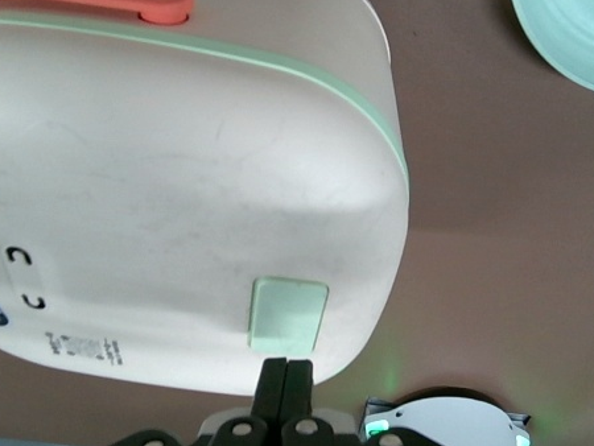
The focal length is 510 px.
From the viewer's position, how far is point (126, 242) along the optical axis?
0.167 metres

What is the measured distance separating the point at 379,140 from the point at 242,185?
0.046 metres

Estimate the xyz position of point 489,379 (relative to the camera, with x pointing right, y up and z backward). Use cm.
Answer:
(20.2, -16.4, -53.1)

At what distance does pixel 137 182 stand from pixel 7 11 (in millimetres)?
68

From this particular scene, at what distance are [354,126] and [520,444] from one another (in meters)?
0.553

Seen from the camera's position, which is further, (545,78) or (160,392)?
(160,392)

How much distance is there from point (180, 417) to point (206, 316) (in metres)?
0.529

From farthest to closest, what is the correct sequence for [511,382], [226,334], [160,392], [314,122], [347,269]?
[160,392] > [511,382] > [226,334] > [347,269] > [314,122]

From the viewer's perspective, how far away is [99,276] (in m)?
0.180

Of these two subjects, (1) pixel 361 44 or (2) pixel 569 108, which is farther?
(2) pixel 569 108

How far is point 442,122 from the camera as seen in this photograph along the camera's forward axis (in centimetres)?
33.1

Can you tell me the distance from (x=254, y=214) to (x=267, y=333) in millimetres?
57

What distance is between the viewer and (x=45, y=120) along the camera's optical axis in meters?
0.145

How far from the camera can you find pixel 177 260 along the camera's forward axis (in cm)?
17.1

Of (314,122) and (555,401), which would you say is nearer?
(314,122)

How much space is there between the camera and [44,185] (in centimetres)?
15.6

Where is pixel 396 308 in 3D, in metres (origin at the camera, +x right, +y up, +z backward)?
(0.092, -0.078, -0.467)

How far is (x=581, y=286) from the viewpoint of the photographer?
42.2cm

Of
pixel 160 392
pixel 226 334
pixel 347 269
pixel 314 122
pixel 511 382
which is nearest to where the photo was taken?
pixel 314 122

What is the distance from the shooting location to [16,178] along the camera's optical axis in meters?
0.155

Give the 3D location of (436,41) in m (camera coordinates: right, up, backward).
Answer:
(0.083, 0.108, -0.294)

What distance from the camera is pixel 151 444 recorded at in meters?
0.107

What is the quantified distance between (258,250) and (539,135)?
248 mm
